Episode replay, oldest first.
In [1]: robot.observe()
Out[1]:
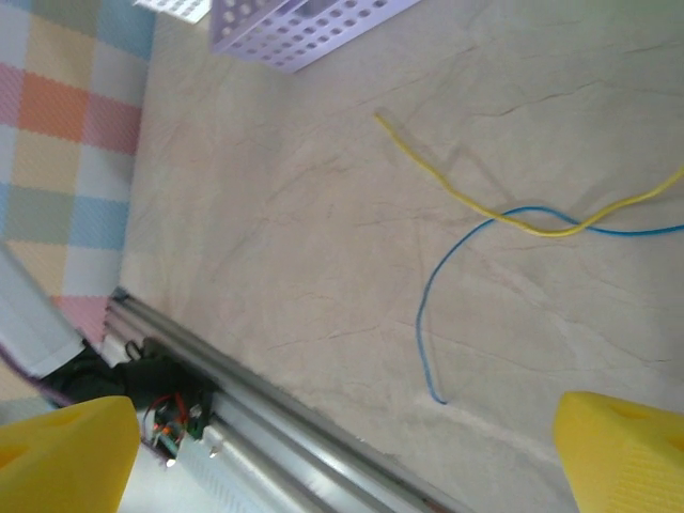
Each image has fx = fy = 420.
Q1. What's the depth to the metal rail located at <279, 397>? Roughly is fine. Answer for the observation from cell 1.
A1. 38 cm

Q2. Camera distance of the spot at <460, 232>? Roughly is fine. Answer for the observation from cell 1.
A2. 26 cm

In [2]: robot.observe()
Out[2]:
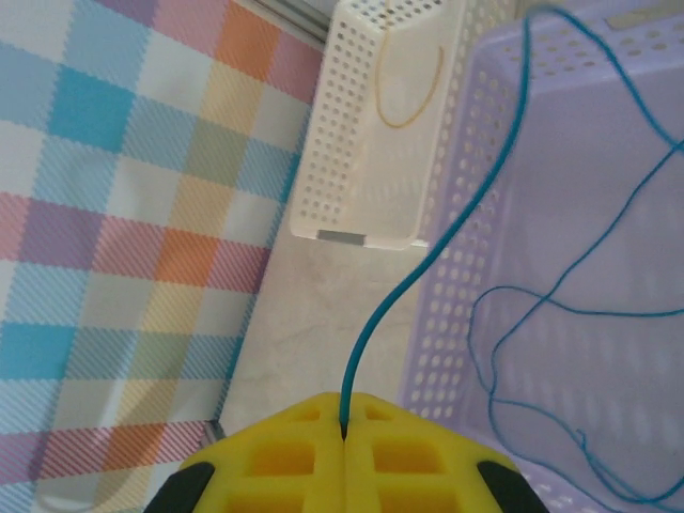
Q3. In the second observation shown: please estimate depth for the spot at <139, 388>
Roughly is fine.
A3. 70 cm

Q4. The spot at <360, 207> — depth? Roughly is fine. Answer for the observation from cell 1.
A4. 33 cm

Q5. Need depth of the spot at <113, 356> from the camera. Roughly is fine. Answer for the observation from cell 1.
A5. 71 cm

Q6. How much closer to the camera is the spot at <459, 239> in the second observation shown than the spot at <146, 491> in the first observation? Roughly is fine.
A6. 22 cm

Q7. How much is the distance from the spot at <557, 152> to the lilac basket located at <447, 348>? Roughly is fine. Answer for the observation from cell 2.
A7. 19 cm

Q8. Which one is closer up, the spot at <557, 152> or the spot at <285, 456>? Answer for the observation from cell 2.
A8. The spot at <285, 456>

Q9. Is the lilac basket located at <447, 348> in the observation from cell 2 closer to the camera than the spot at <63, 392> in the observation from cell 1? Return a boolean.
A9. True

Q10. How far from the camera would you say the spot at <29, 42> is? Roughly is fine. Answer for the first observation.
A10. 64 cm

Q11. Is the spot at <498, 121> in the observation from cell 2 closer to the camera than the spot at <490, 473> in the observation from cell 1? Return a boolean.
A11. False

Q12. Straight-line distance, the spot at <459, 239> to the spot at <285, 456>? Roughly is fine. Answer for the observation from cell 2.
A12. 30 cm

